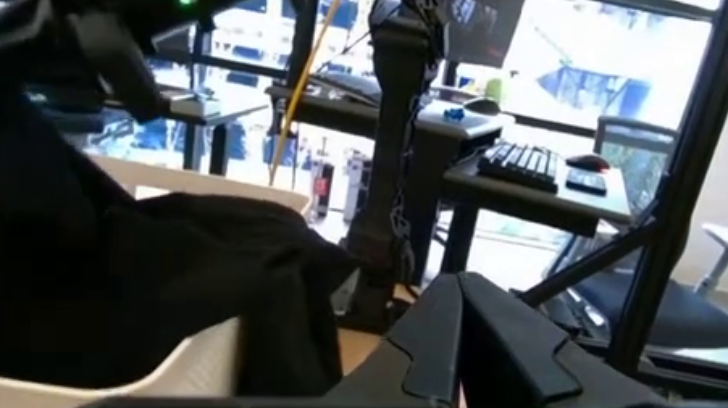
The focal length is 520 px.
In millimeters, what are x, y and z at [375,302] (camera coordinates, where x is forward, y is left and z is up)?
(739, -17, -139)

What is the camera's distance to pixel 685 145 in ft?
2.172

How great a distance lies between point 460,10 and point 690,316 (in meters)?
1.355

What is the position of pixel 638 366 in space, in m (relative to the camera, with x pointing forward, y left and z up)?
(0.761, -0.416, -0.247)

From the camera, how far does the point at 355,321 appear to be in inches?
29.71

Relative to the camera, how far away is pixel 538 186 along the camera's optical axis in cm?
104.5

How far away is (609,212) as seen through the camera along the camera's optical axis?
979mm

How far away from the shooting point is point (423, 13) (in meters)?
0.556

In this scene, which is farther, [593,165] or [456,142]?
[593,165]

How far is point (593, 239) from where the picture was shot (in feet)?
3.320

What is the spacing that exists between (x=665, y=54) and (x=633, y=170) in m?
1.175

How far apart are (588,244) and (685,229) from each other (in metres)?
0.398

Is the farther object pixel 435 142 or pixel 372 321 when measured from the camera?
pixel 435 142

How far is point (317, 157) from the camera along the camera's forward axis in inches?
133.53

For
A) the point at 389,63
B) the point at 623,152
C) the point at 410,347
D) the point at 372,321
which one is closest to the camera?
the point at 410,347

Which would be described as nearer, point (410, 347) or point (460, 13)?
point (410, 347)

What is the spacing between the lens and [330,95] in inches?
45.73

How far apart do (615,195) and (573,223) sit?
0.177 metres

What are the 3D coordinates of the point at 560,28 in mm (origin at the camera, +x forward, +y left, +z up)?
(3185, -1229, 1097)

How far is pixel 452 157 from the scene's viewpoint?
3.347 feet

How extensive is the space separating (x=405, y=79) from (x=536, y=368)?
21.97 inches

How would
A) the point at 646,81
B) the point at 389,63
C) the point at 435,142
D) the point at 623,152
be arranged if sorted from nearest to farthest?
the point at 389,63, the point at 435,142, the point at 623,152, the point at 646,81
